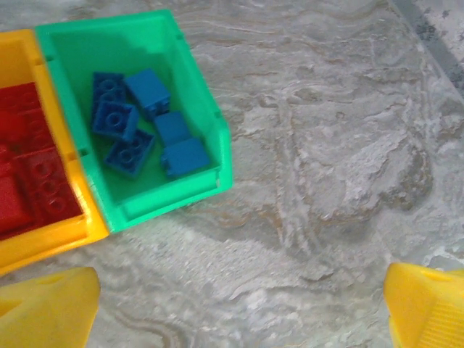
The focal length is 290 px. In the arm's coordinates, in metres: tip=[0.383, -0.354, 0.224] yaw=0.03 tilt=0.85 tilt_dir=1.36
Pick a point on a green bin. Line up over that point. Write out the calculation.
Green bin: pixel (209, 145)
Where the gripper would land: (186, 284)
Error right in the picture ≈ 0.011 m
Error up in the picture ≈ 0.128 m
Picture right, in the arm's axes = (cos(yaw), sin(yaw)) = (cos(0.03), sin(0.03)) = (1.000, 0.030)
Picture up, in the arm's axes = (-sin(yaw), cos(yaw)) = (-0.030, 1.000)
Move = error right * picture right + error up * picture up = 0.011 * (1.000, 0.030) + 0.128 * (-0.030, 1.000) = (0.007, 0.128) m
Goal = tip + move = (0.383, -0.354) + (0.007, 0.128) = (0.390, -0.226) m
Distance to move = sqrt(0.007^2 + 0.128^2) = 0.128 m
Lined up before moving (within 0.02 m)? 0.128 >= 0.02, so no
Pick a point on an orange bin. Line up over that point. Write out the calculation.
Orange bin: pixel (51, 232)
Where the gripper would land: (186, 284)
Error right in the picture ≈ -0.111 m
Error up in the picture ≈ 0.037 m
Picture right, in the arm's axes = (cos(yaw), sin(yaw)) = (cos(0.03), sin(0.03)) = (1.000, 0.030)
Picture up, in the arm's axes = (-sin(yaw), cos(yaw)) = (-0.030, 1.000)
Move = error right * picture right + error up * picture up = -0.111 * (1.000, 0.030) + 0.037 * (-0.030, 1.000) = (-0.112, 0.034) m
Goal = tip + move = (0.383, -0.354) + (-0.112, 0.034) = (0.271, -0.320) m
Distance to move = sqrt((-0.112)^2 + 0.034^2) = 0.117 m
Lined up before moving (within 0.02 m)? 0.117 >= 0.02, so no
